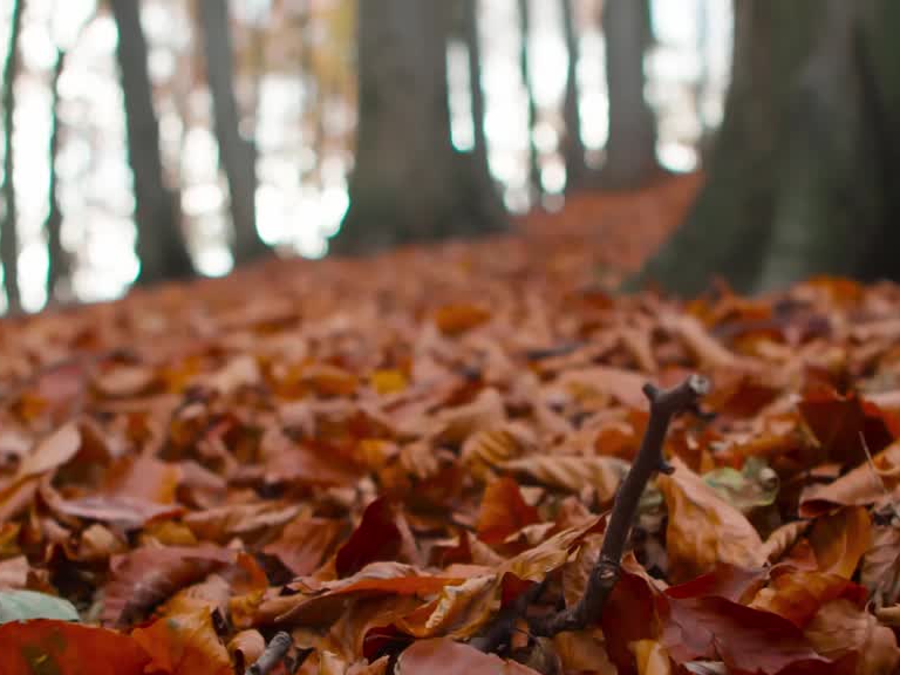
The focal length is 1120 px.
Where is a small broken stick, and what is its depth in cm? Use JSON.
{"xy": [616, 523], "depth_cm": 35.9}
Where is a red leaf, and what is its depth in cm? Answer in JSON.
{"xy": [72, 668], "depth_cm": 36.1}
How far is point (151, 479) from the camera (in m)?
0.60
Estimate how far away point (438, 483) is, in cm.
55.7
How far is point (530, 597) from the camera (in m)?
0.42
